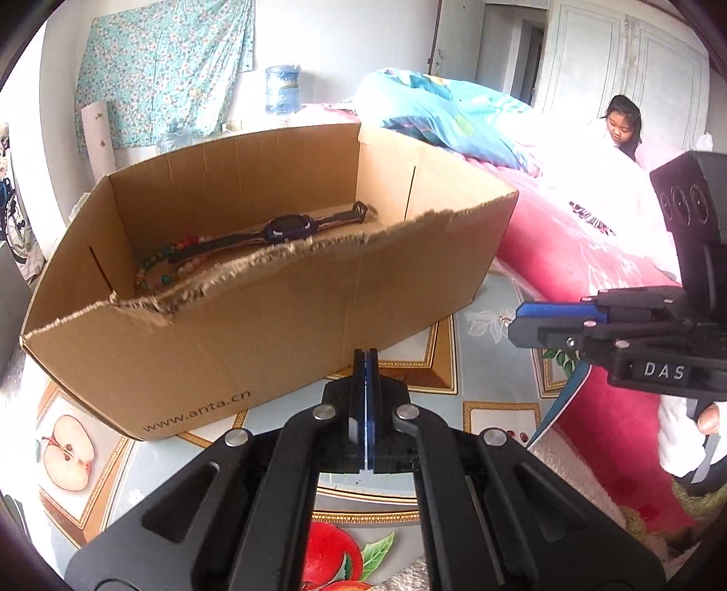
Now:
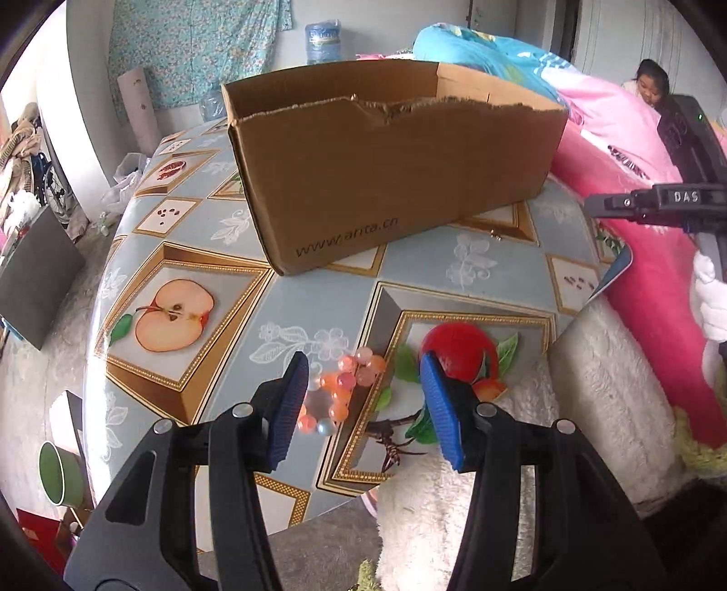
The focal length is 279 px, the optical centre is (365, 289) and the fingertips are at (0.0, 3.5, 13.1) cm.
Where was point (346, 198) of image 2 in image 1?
[166, 391]
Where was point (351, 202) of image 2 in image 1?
[175, 393]
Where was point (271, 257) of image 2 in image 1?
[122, 431]
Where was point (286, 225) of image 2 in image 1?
[119, 413]
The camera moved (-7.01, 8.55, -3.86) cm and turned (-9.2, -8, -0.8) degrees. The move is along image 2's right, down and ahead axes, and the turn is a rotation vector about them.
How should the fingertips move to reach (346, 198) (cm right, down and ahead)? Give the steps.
Same point in image 1: (166, 391)
Lens distortion: too large to triangulate
Depth ≈ 16.3 cm
Right of the camera ≈ -1.2 cm
Down from the camera ≈ -5.5 cm
From the fingertips = (right, down, depth) − fingertips = (-1.2, -5.5, 16.3) − (0.0, 3.5, 13.1) = (-1.2, -9.0, 3.2) cm
Is that point where the fingertips would close? no
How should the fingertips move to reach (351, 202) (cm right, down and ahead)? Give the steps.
Same point in image 1: (175, 393)
Lens distortion: too large to triangulate
Depth ≈ 16.6 cm
Right of the camera ≈ -0.9 cm
Down from the camera ≈ -5.4 cm
From the fingertips = (right, down, depth) − fingertips = (-0.9, -5.4, 16.6) − (0.0, 3.5, 13.1) = (-0.9, -8.9, 3.5) cm
Is that point where the fingertips would close? no
